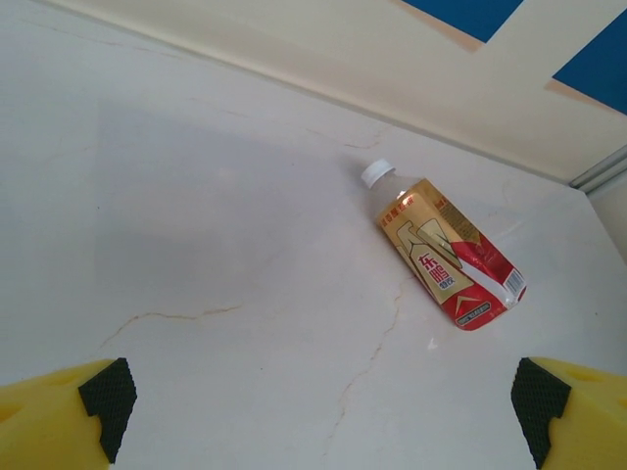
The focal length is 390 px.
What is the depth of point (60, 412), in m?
0.07
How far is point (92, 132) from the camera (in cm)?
30.6
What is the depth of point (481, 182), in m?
0.54
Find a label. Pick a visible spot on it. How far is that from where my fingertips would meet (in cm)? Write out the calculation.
Where the fingertips would meet: at (320, 377), depth ≈ 9.4 cm
Label: at (464, 273), depth ≈ 33.7 cm
Ahead = object depth − fingertip depth = 33.7 − 9.4 = 24.3 cm
Right of the fingertips ≈ 13.1 cm
Down from the fingertips ≈ 0.0 cm
Distance = √(ahead² + right² + down²) = √(24.3² + 13.1² + 0.0²) = 27.6 cm
